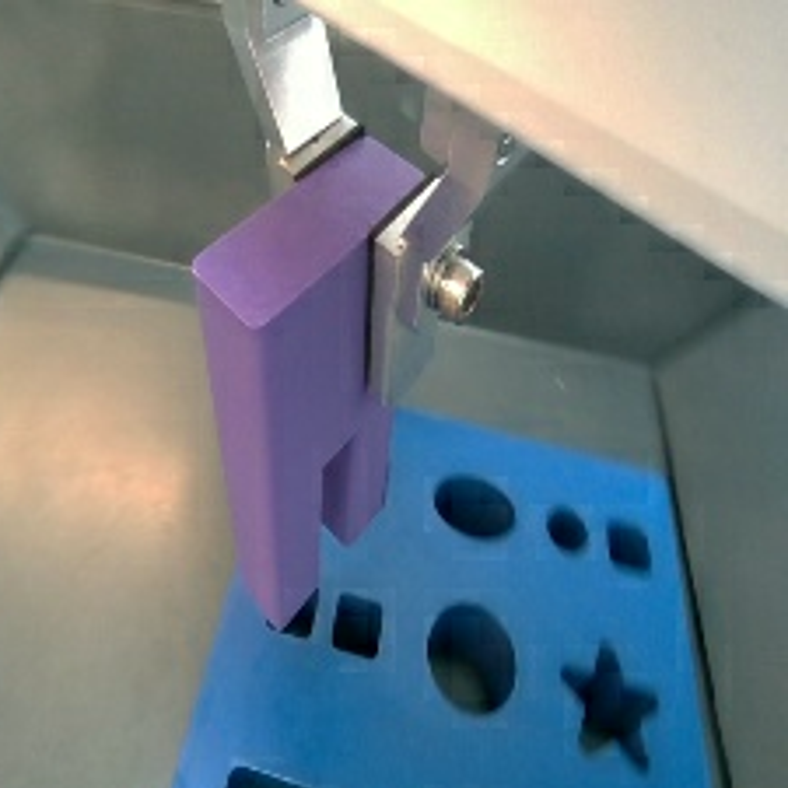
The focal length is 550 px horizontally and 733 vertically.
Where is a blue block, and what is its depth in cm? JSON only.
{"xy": [520, 716], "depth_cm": 25.1}
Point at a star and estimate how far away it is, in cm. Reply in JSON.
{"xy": [611, 709], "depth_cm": 26.9}
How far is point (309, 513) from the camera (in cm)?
16.1
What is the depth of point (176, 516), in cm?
35.2
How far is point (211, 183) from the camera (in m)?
0.424
